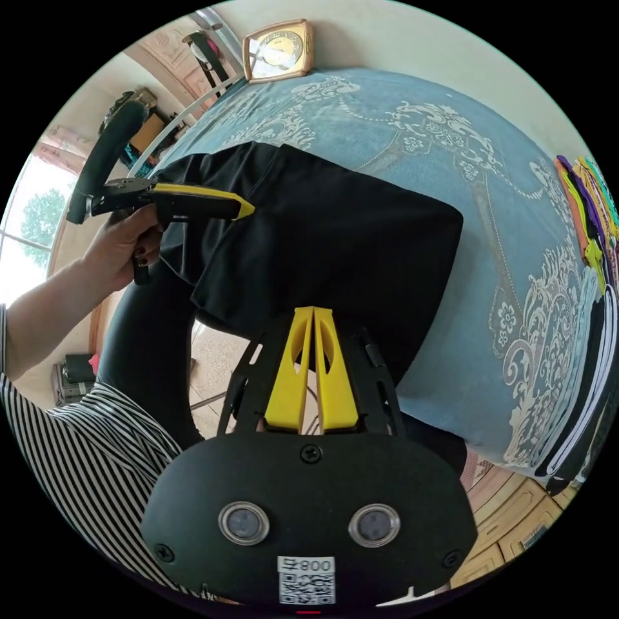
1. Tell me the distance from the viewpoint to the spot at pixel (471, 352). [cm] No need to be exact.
19 cm.
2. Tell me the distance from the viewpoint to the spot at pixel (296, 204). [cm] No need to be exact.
26 cm.
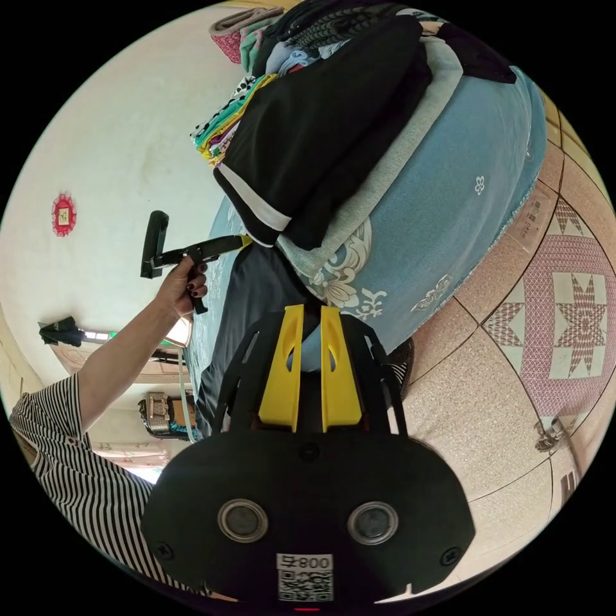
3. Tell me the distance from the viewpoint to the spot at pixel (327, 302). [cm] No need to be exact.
26 cm.
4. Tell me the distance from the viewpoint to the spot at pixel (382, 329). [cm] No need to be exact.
32 cm.
